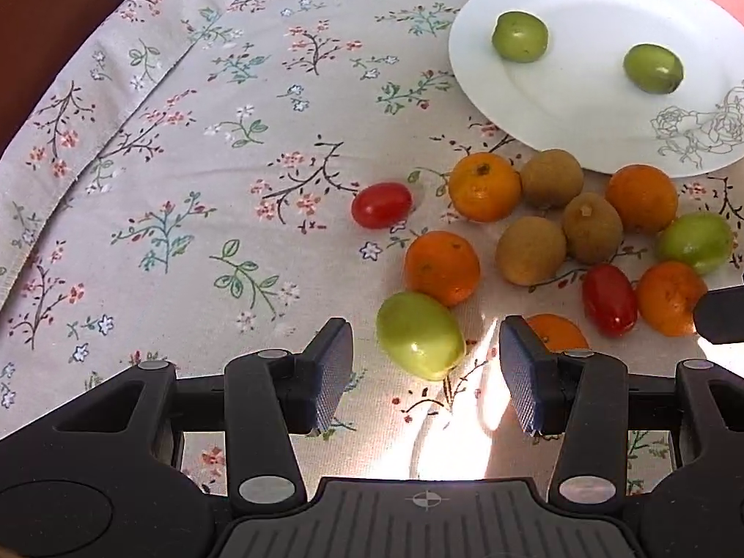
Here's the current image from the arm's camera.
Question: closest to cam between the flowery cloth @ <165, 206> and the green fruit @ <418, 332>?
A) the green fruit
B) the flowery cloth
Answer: A

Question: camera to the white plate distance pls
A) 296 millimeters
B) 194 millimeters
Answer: A

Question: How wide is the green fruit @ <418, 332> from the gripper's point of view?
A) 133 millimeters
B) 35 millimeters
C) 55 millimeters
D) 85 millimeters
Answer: B

